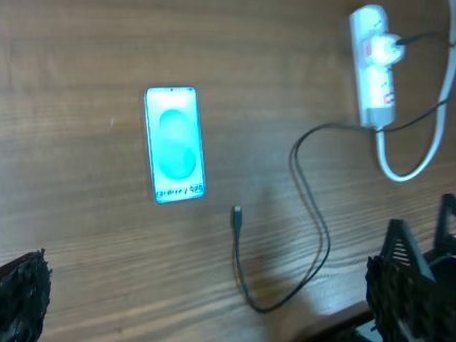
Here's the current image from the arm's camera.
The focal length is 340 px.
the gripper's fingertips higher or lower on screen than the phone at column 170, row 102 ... lower
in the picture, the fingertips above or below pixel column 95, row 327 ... above
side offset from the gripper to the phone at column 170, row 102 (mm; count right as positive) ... -58
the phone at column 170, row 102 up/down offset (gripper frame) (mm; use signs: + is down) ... 66
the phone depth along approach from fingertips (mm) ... 361
